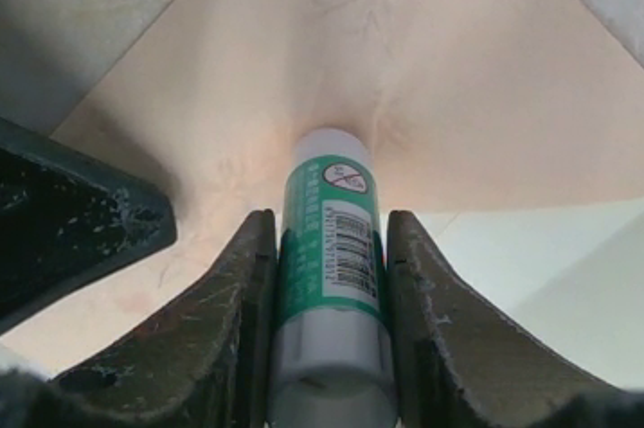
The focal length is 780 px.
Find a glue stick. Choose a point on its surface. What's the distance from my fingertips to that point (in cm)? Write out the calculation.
Where the fingertips would meet: pixel (339, 228), depth ≈ 14.9 cm
Glue stick: pixel (340, 231), depth ≈ 13.0 cm
Forward = object depth − fingertip depth = 13.0 − 14.9 = -1.9 cm
Right of the fingertips ≈ 0.1 cm
Down from the fingertips ≈ -0.2 cm
Straight-line distance = √(forward² + right² + down²) = √((-1.9)² + 0.1² + (-0.2)²) = 1.9 cm
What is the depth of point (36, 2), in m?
0.164
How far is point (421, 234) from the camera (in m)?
0.134
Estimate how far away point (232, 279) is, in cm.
10.8
